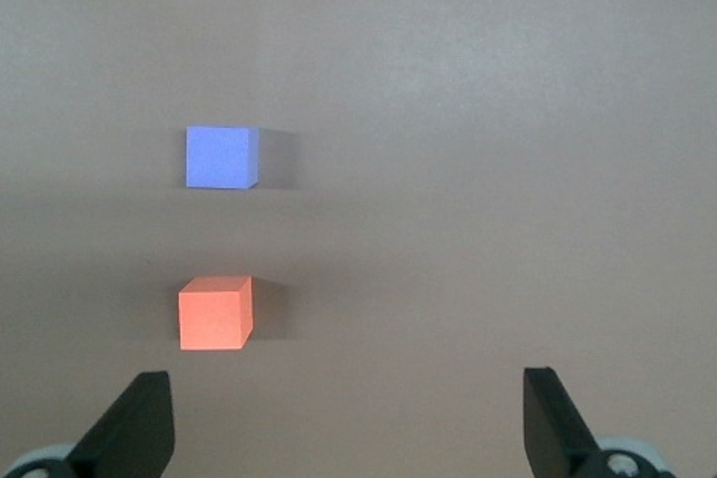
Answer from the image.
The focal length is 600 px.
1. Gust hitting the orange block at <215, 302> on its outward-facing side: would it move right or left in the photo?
Right.
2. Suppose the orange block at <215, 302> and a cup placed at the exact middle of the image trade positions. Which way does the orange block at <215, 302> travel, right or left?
Right.
